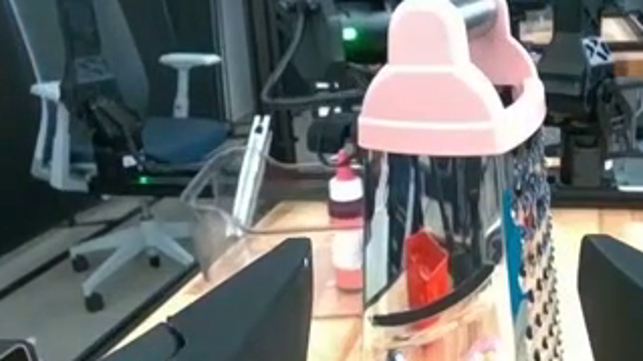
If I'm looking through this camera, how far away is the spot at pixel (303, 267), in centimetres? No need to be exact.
It's about 10cm away.
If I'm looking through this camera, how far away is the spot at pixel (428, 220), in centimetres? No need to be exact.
It's about 31cm away.
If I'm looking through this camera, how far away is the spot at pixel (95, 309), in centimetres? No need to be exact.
It's about 242cm away.
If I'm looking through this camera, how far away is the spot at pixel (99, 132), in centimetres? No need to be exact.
It's about 89cm away.
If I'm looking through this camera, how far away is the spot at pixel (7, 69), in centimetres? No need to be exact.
It's about 289cm away.
